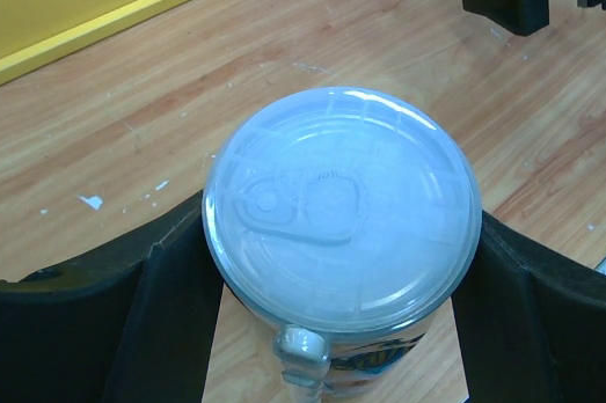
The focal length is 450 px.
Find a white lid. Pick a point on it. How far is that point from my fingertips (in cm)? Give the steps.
Where the fingertips would meet: pixel (340, 199), depth ≈ 14.9 cm
White lid: pixel (342, 214), depth ≈ 10.3 cm
Forward = object depth − fingertip depth = 10.3 − 14.9 = -4.6 cm
Right of the fingertips ≈ 0.1 cm
Down from the fingertips ≈ -0.2 cm
Straight-line distance = √(forward² + right² + down²) = √((-4.6)² + 0.1² + (-0.2)²) = 4.6 cm
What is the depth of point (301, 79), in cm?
34.2
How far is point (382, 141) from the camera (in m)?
0.113
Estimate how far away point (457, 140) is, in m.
0.330
